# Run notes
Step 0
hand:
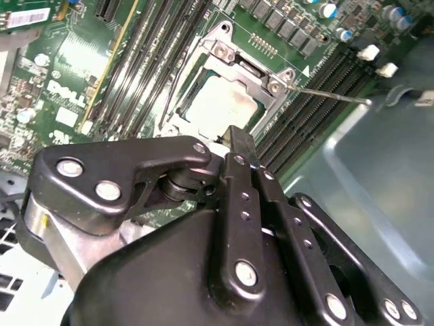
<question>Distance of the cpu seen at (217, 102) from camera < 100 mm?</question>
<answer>no</answer>
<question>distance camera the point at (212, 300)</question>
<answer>roughly 60 mm</answer>
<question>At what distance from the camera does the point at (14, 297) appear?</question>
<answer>roughly 216 mm</answer>
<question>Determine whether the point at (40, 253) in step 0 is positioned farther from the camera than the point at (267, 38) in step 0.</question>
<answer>no</answer>
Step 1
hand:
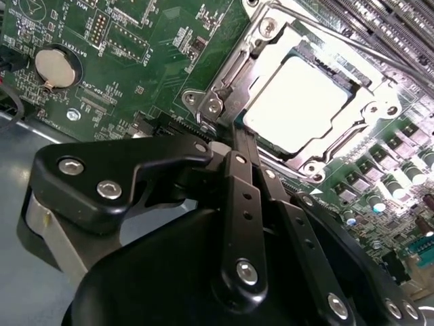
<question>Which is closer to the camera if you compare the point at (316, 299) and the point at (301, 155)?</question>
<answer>the point at (316, 299)</answer>
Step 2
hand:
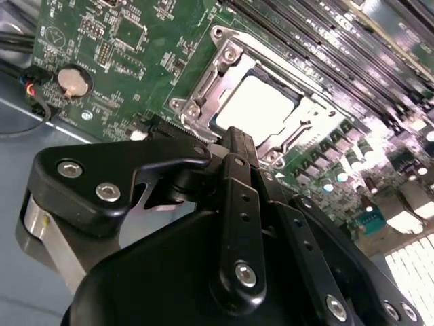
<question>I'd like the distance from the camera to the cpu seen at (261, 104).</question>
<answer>roughly 177 mm</answer>
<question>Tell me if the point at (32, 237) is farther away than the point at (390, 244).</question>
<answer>no</answer>
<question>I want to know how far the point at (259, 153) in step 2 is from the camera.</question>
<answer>roughly 205 mm</answer>
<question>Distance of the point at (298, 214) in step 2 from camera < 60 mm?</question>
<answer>no</answer>
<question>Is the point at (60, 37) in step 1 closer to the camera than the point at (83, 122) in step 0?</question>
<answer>yes</answer>
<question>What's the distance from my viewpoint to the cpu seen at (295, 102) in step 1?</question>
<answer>roughly 136 mm</answer>
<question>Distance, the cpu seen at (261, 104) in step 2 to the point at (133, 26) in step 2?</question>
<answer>roughly 92 mm</answer>
